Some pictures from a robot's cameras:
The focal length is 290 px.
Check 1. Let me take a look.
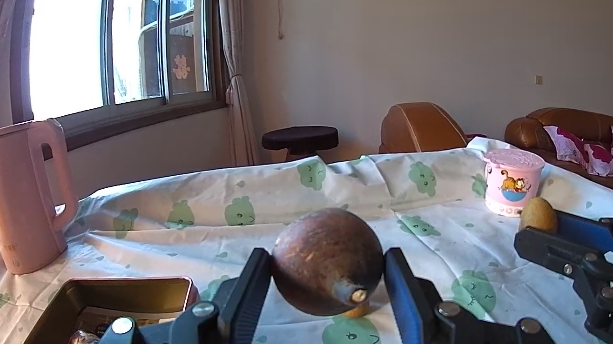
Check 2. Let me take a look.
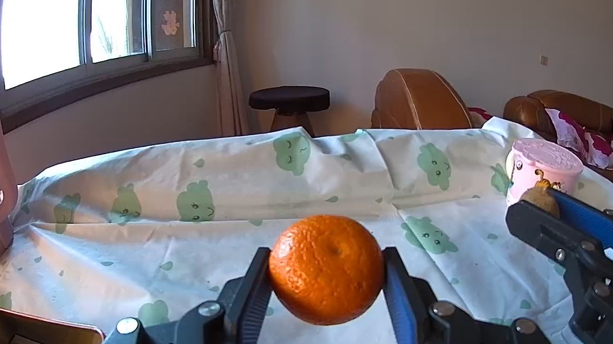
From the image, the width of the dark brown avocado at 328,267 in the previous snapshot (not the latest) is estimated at 1.8 inches.
